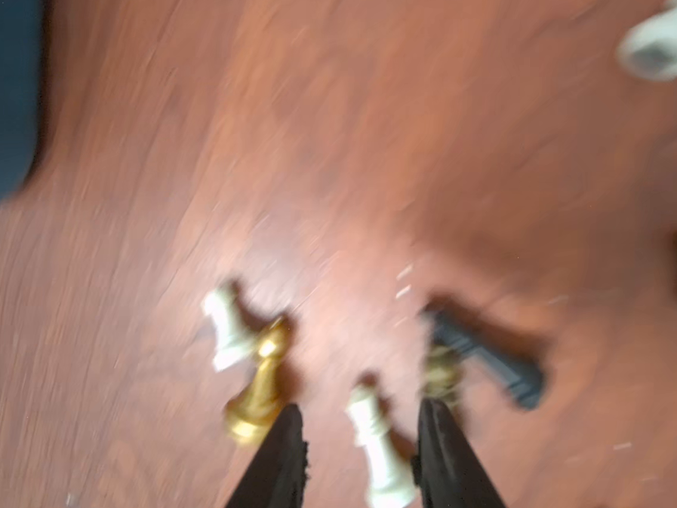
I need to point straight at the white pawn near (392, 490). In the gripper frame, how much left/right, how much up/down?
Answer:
right 0.9 cm; down 7.3 cm
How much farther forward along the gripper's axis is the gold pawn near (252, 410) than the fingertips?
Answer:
roughly 4.5 cm
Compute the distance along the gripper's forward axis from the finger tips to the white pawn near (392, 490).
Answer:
roughly 2.8 cm
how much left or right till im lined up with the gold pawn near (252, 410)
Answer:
left 4.7 cm
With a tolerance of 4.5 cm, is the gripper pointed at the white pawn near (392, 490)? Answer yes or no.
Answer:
no
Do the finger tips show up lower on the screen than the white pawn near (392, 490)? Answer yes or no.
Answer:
no
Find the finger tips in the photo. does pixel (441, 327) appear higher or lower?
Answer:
higher
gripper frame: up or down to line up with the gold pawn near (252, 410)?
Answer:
down
